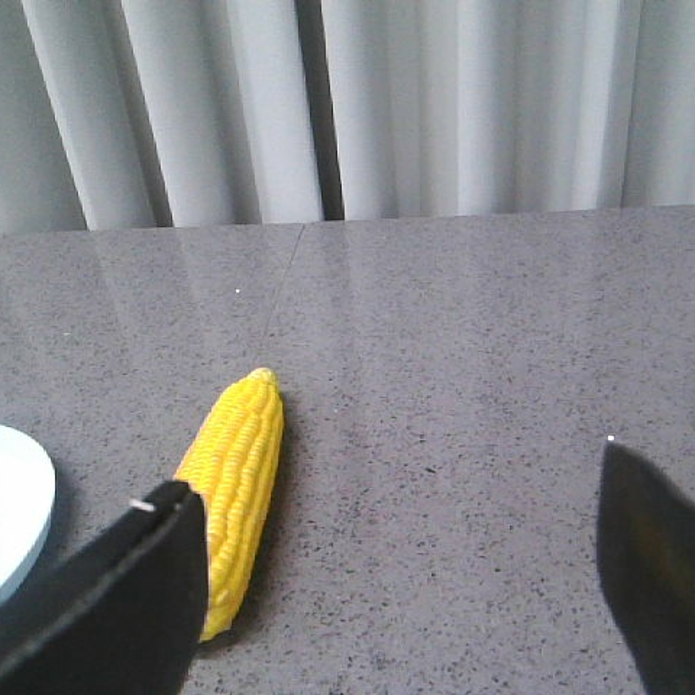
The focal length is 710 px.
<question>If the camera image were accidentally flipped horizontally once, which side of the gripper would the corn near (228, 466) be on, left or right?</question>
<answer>right</answer>
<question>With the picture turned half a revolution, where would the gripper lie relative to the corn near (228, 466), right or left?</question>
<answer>left</answer>
